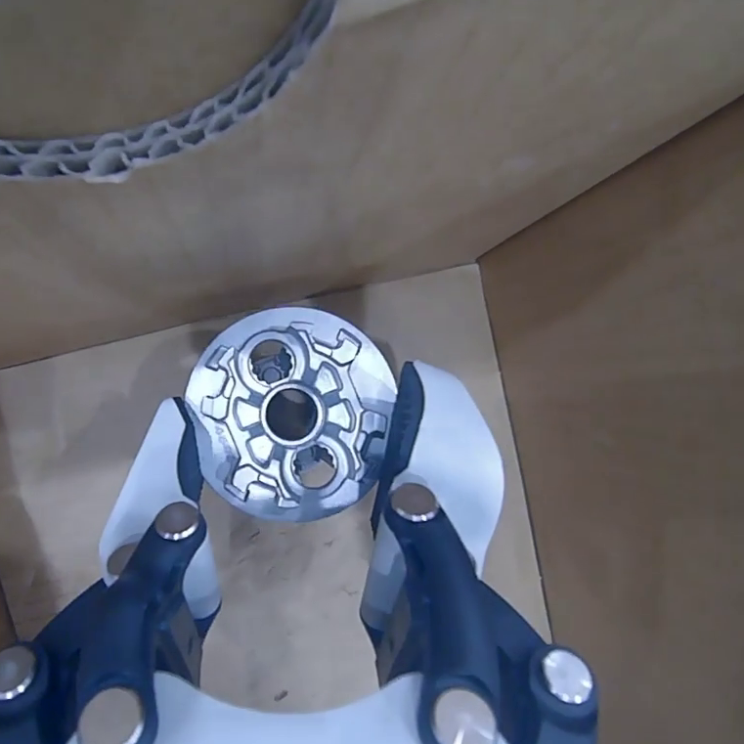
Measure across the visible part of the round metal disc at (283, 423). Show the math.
Physical span ≈ 5.4 cm
Opposite edges: (264, 518), (308, 308)
Span in pixels = √((308 - 264)² + (518 - 308)²) = 215 px
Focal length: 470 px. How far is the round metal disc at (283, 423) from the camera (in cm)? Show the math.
Depth = focal length × physical span / span in pixels = 470 × 5.4 / 215 = 11.8 cm
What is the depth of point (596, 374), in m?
0.14
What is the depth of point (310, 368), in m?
0.12
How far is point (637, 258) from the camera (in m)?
0.11
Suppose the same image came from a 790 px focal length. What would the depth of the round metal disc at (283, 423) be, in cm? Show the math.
Depth = focal length × physical span / span in pixels = 790 × 5.4 / 215 = 19.8 cm
